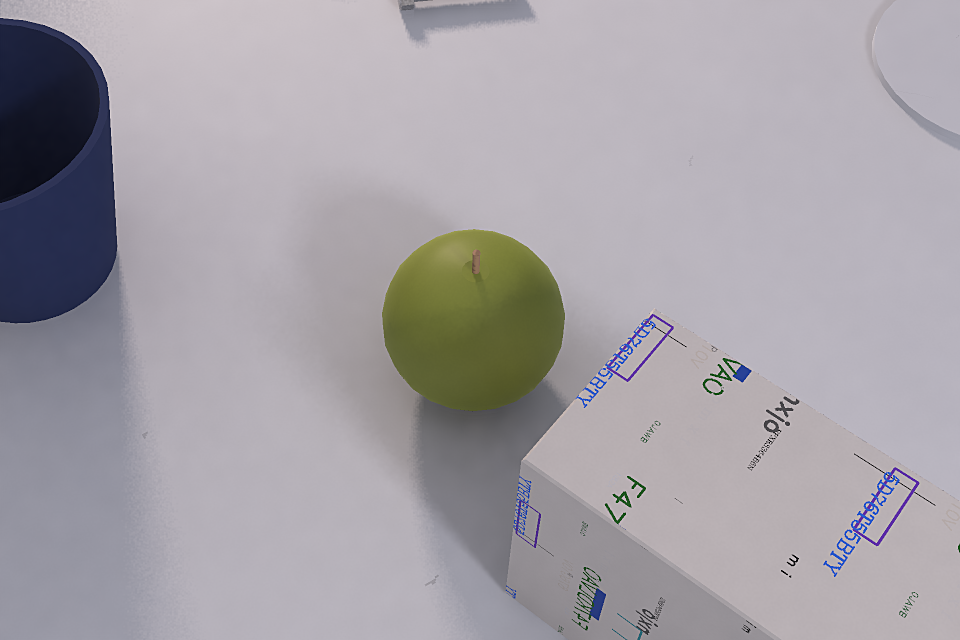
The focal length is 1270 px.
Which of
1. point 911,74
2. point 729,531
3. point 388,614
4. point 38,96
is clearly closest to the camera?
point 729,531

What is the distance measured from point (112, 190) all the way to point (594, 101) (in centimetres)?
20.6

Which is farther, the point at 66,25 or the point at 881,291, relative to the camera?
the point at 66,25

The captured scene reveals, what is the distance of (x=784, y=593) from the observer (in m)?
0.32

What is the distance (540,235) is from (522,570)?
0.15 metres

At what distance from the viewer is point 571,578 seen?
0.37 m

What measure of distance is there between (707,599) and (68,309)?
0.27 m

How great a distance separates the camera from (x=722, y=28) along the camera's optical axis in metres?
0.57

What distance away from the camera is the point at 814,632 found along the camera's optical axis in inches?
12.44

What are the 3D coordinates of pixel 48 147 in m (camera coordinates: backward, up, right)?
(-0.487, 0.066, -0.165)

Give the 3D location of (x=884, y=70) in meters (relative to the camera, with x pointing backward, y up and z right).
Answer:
(-0.553, 0.109, 0.176)

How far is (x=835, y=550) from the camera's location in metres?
0.33

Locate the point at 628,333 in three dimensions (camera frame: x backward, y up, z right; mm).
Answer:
(-478, -5, 56)

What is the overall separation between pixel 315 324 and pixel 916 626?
0.24 m

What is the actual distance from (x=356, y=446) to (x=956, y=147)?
0.28 meters

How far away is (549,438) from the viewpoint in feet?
1.13

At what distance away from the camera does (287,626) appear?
411 millimetres

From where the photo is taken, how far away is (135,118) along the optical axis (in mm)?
531

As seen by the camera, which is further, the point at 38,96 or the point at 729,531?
the point at 38,96

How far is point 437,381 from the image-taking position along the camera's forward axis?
0.42m

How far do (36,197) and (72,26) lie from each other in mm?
182

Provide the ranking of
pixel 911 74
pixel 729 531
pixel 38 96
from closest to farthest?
pixel 729 531 → pixel 38 96 → pixel 911 74

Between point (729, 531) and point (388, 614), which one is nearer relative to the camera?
point (729, 531)
